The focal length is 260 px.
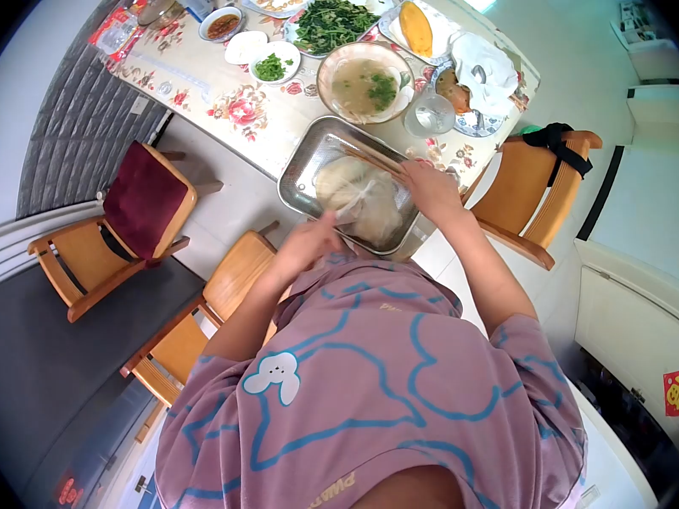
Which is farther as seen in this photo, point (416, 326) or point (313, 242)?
point (313, 242)

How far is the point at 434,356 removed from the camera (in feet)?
0.73

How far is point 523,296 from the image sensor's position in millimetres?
301

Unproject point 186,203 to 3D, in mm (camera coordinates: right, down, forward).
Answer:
(-572, -194, 842)

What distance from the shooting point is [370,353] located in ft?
0.76

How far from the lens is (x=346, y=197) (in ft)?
1.50

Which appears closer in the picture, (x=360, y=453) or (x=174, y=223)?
(x=360, y=453)

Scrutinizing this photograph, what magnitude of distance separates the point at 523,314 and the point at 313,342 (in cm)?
28.7

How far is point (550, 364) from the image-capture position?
204 mm

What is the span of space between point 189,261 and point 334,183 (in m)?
1.17

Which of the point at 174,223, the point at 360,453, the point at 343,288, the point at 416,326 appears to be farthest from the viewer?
the point at 174,223

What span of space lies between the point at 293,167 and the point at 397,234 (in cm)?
27.0

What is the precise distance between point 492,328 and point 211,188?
136.0 cm

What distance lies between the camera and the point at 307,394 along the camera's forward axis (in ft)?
0.62

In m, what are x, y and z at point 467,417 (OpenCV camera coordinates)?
(0.101, 0.128, 0.156)

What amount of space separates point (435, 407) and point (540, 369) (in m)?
0.15

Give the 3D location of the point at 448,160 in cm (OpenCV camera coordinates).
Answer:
(24.8, -21.7, 53.4)

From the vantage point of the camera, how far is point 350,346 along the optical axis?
0.788ft

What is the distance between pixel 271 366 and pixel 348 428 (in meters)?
0.11

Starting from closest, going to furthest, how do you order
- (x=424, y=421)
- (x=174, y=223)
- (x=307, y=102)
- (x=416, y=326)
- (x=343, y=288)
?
(x=424, y=421) → (x=416, y=326) → (x=343, y=288) → (x=307, y=102) → (x=174, y=223)

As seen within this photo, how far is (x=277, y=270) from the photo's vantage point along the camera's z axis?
351mm

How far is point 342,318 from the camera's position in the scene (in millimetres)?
271

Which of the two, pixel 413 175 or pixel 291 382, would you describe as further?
pixel 413 175
